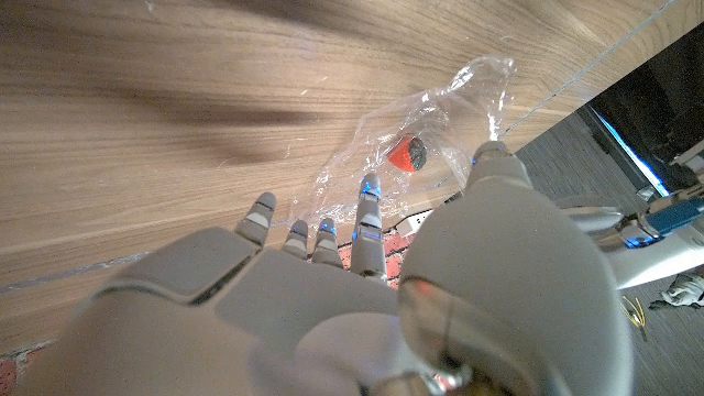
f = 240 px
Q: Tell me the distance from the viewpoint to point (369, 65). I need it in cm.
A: Roughly 18.8 cm.
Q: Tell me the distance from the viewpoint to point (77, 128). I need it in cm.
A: Roughly 13.8 cm.
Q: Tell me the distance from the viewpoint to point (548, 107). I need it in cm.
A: Roughly 45.0 cm.
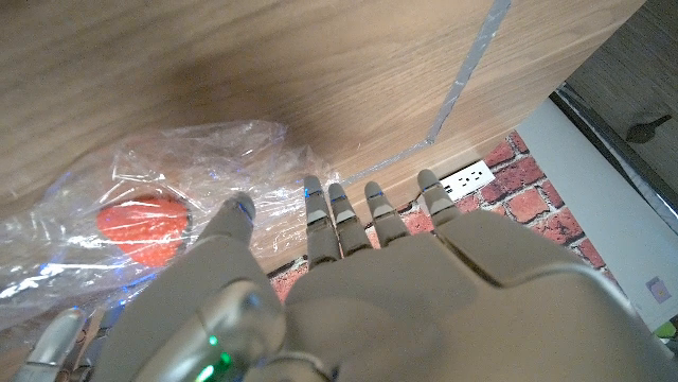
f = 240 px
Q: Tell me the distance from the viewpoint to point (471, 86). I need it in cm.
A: Roughly 22.0 cm.
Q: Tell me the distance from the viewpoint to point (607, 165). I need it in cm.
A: Roughly 122.5 cm.
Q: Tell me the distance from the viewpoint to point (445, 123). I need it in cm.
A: Roughly 26.4 cm.
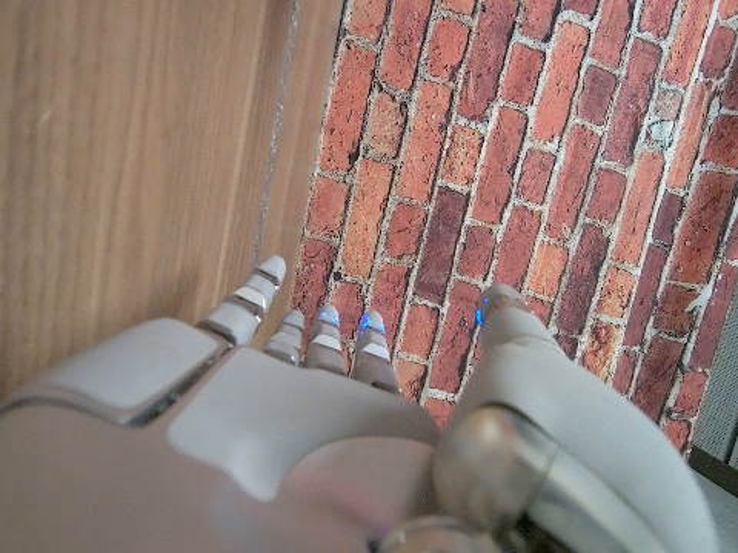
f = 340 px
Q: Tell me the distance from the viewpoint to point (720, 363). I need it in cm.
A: Roughly 123.1 cm.
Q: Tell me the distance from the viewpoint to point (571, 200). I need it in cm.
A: Roughly 61.1 cm.
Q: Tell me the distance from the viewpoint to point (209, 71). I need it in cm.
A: Roughly 17.7 cm.
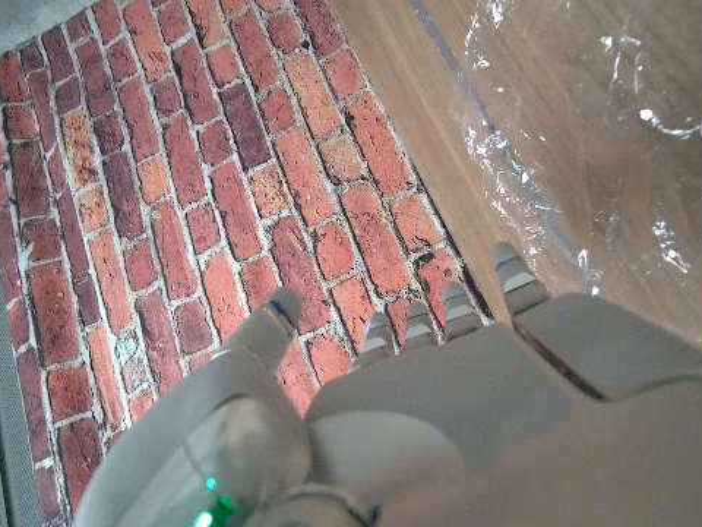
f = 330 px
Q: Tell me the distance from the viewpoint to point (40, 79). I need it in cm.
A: Roughly 76.8 cm.
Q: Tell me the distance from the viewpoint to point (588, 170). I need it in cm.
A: Roughly 17.4 cm.
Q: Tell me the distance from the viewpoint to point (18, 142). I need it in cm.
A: Roughly 74.3 cm.
